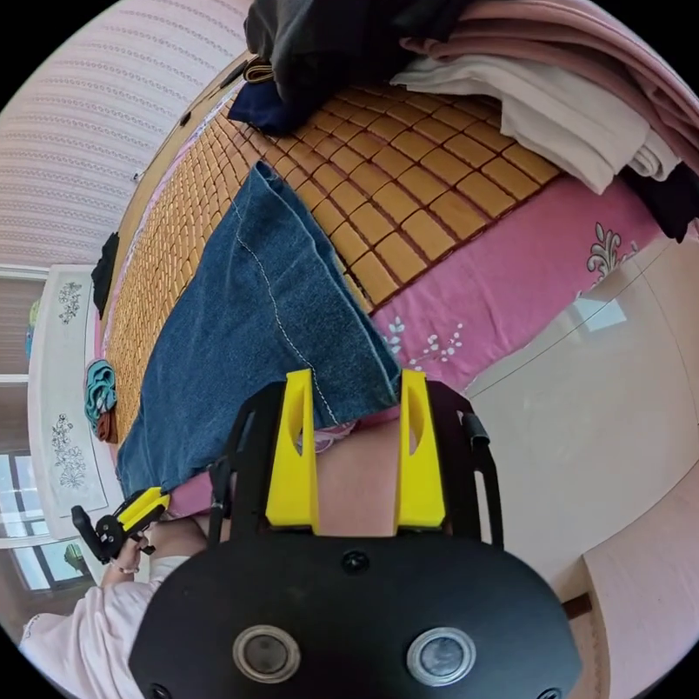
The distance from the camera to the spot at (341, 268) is 20 centimeters.
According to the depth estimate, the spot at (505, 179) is 13 centimeters from the camera.
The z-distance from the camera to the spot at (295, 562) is 4 centimeters.
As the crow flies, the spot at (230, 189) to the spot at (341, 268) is 28 centimeters.
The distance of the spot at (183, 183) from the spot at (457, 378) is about 76 centimeters.
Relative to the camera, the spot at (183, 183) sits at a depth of 48 centimeters.
